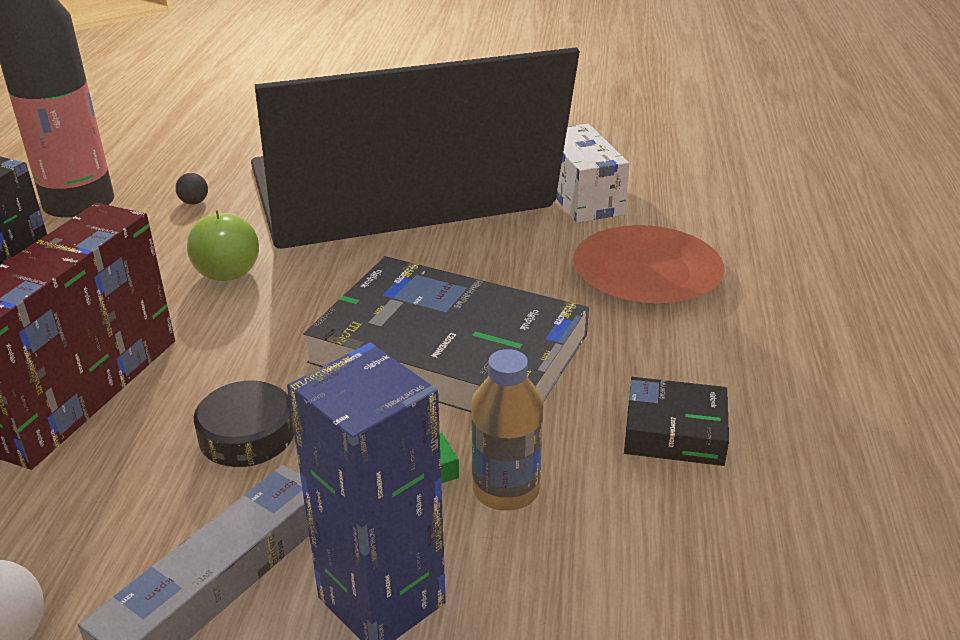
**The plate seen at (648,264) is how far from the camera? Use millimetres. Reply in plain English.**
Close to 1116 mm.

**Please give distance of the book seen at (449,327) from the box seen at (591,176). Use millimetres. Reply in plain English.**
Estimated: 321 mm.

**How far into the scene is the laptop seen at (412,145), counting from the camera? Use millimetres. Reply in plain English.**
I'd estimate 1100 mm.

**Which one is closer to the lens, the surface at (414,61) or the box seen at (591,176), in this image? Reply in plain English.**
That's the box seen at (591,176).

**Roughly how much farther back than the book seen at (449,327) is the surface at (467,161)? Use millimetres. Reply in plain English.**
Around 181 mm, I think.

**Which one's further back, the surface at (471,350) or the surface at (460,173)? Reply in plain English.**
That's the surface at (460,173).

